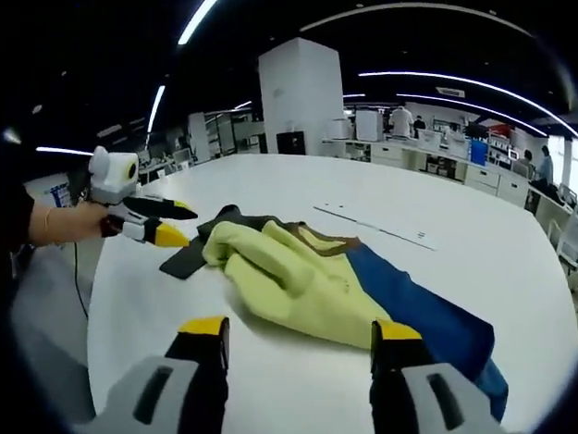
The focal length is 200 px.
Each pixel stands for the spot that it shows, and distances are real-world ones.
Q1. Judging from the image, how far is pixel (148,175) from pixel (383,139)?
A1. approximately 503.6 cm

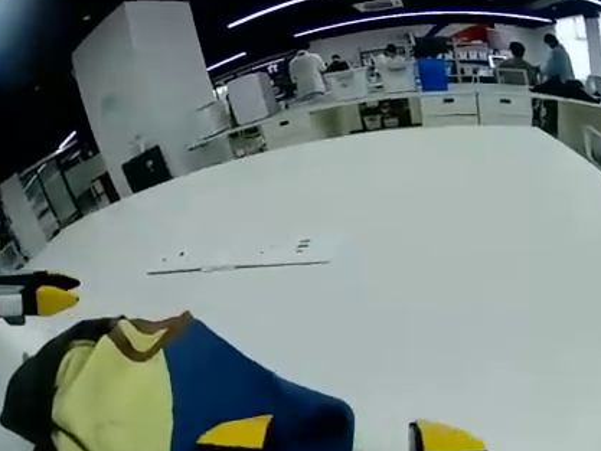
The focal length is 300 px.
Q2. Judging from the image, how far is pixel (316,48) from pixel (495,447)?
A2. approximately 679.6 cm

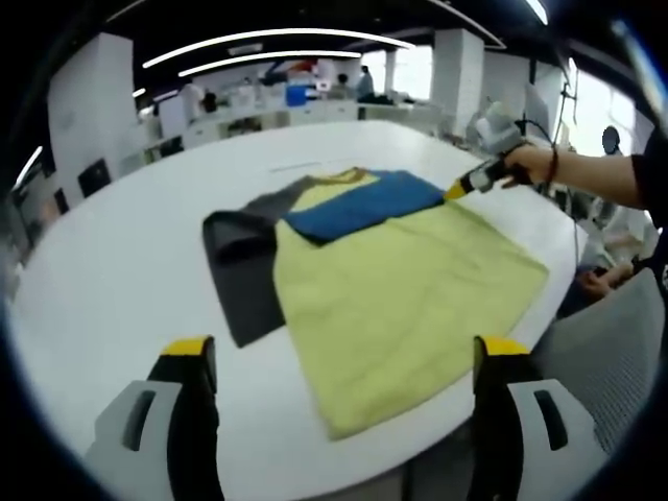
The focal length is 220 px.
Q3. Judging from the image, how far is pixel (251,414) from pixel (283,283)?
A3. approximately 14.8 cm

